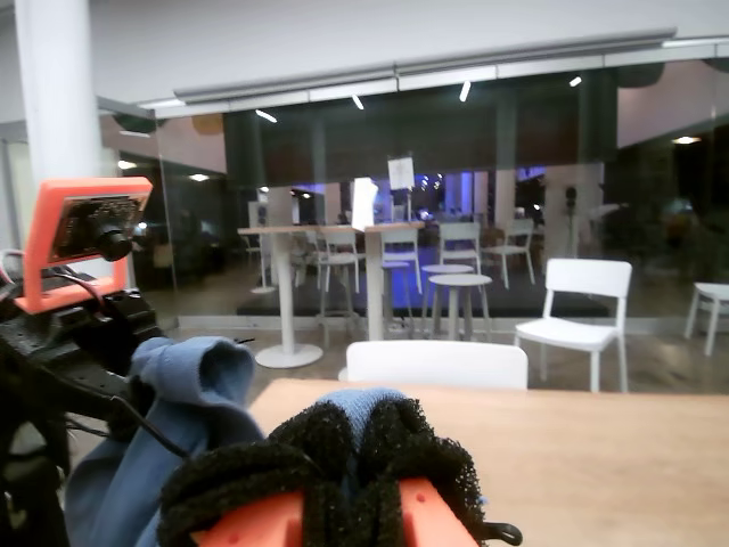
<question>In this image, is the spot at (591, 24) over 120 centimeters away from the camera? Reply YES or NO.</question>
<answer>YES</answer>
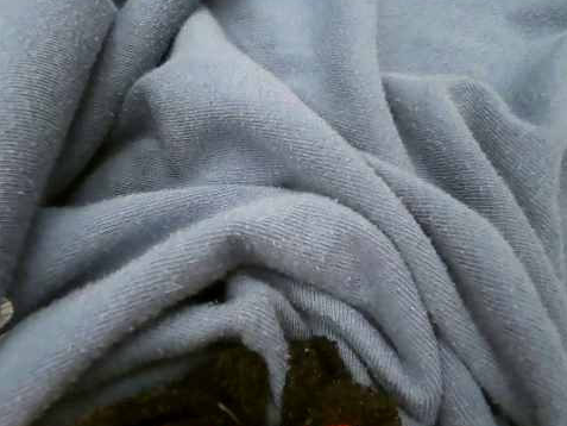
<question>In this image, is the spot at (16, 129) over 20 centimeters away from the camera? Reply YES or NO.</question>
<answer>NO</answer>
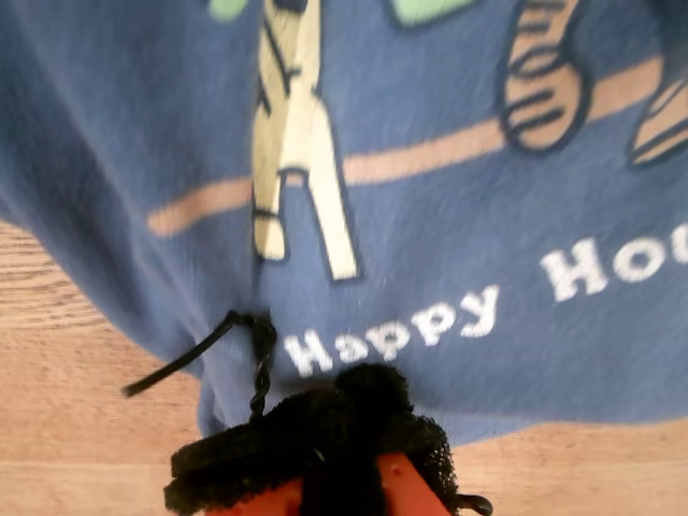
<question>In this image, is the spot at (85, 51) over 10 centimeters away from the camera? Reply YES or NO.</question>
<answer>NO</answer>
